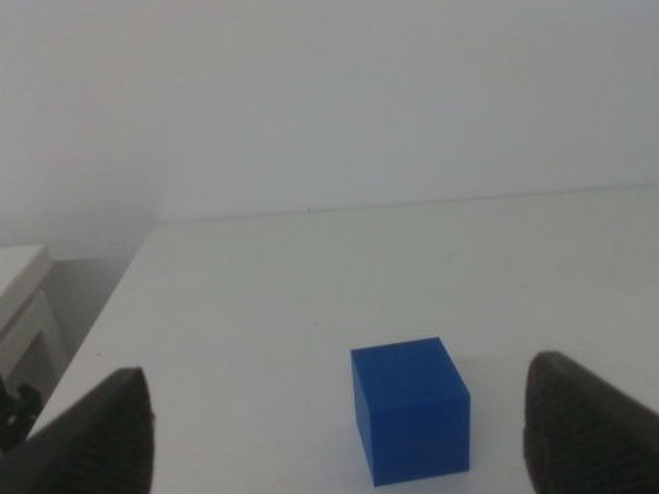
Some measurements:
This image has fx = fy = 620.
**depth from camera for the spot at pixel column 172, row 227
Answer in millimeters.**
661 millimeters.

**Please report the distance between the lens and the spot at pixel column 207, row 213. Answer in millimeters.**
662 millimeters.

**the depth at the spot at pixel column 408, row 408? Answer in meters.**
0.290 meters.

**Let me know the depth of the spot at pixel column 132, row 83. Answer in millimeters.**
599 millimeters.

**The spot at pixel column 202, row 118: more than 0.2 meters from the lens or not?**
Yes.

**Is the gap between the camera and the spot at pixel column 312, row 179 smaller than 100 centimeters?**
Yes.

